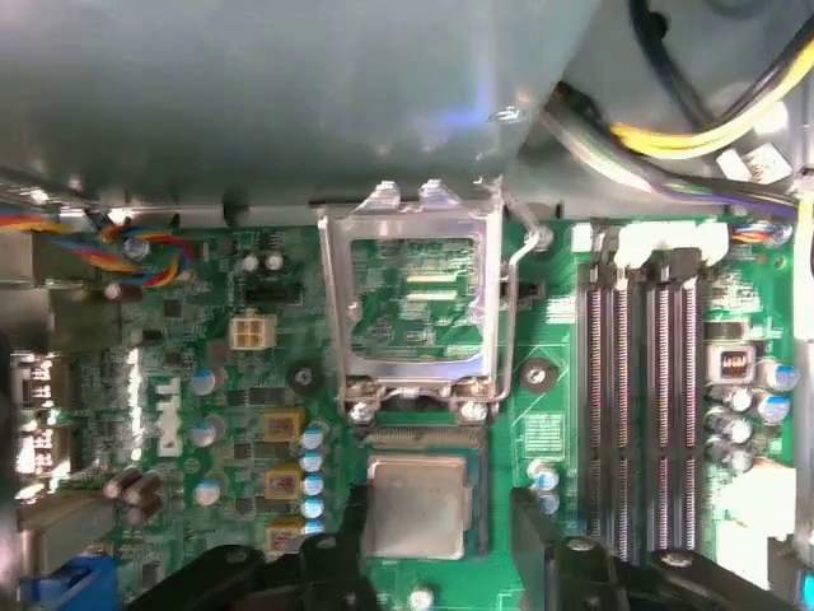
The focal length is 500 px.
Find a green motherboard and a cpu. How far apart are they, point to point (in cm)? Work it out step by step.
Green motherboard: pixel (218, 320), depth ≈ 16.5 cm
Cpu: pixel (419, 508), depth ≈ 15.7 cm
Difference in the image plane ≈ 8.8 cm
Depth difference = 16.5 − 15.7 = 0.8 cm
Total distance = √(difference in the image plane² + depth difference²) = √(8.8² + 0.8²) = 8.8 cm
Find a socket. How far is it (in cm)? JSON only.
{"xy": [483, 511], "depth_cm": 16.1}
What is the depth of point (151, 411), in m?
0.167
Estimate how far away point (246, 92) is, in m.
0.080
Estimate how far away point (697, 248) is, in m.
0.137
